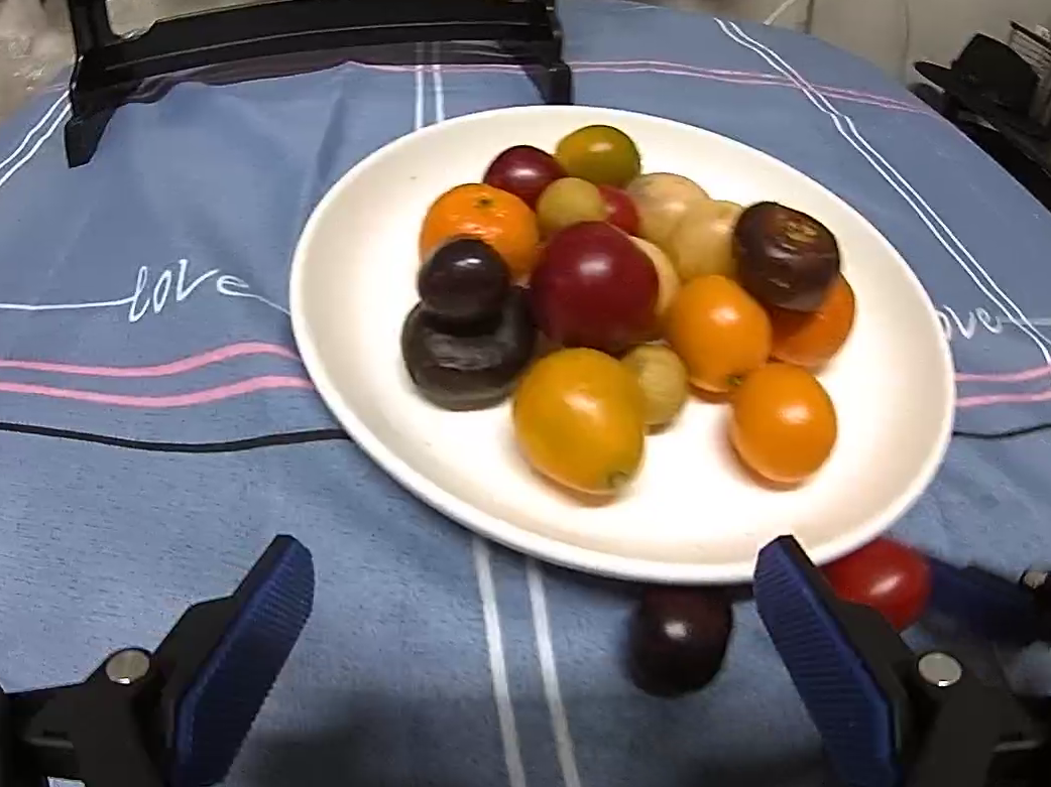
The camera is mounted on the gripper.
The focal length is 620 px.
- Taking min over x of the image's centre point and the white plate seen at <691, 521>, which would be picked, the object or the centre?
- The centre.
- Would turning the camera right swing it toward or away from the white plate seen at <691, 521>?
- Toward.
